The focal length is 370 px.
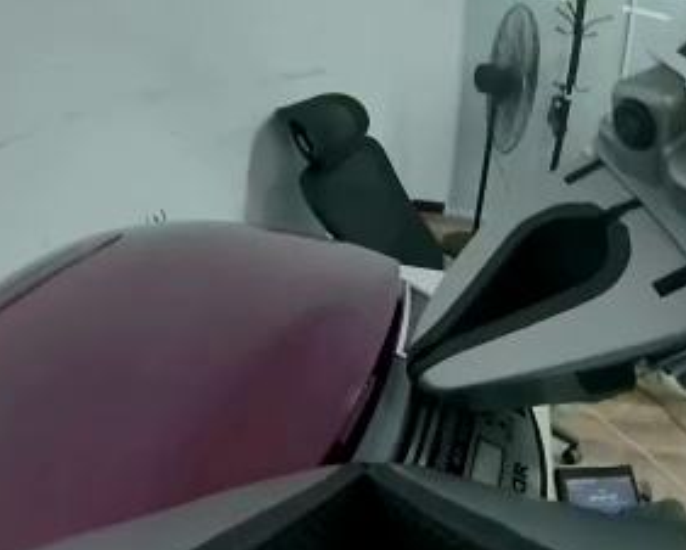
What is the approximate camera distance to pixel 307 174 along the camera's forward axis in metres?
0.754

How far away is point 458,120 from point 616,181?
2.526 meters

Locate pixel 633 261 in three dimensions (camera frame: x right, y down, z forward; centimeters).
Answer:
(8.5, -0.4, 8.9)

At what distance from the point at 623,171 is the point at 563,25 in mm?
2641

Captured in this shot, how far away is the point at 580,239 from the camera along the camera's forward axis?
0.388 ft

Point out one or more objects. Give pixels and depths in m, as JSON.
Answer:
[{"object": "control panel", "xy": [475, 451], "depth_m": 0.113}]

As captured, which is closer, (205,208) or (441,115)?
(205,208)

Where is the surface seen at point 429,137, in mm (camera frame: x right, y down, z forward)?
(575, -931, 2349)

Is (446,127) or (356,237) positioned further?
(446,127)

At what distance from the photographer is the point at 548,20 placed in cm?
186.1

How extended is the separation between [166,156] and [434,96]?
211.0cm

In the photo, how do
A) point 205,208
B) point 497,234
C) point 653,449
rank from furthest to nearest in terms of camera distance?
point 653,449 > point 205,208 > point 497,234

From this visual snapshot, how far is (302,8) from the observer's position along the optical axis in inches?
32.81

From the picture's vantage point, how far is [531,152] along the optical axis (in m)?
2.207

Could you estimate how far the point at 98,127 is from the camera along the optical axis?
428 mm

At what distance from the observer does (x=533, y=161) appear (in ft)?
7.291

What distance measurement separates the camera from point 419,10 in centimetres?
190.6

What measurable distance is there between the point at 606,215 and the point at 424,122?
2.442 meters
